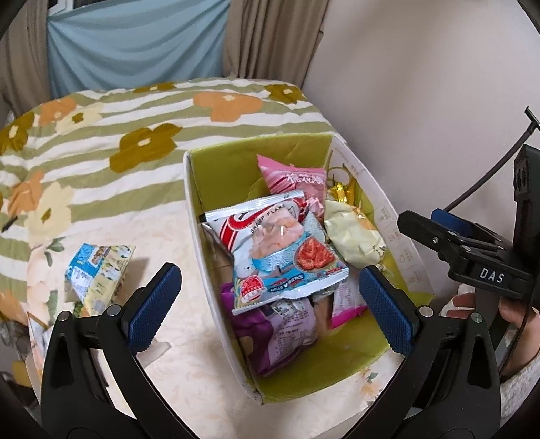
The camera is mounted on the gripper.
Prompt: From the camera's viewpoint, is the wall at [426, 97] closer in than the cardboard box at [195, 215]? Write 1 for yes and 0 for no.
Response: 0

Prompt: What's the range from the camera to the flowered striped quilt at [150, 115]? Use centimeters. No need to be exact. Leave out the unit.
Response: 69

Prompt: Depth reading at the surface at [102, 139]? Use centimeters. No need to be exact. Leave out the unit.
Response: 58

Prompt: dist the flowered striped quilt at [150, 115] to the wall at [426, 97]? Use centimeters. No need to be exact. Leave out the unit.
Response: 109

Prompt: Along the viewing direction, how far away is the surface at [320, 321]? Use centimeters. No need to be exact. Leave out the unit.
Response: 28

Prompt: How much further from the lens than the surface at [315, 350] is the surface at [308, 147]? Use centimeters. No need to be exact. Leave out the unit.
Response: 9

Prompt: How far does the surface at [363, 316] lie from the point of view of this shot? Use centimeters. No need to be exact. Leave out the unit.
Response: 27

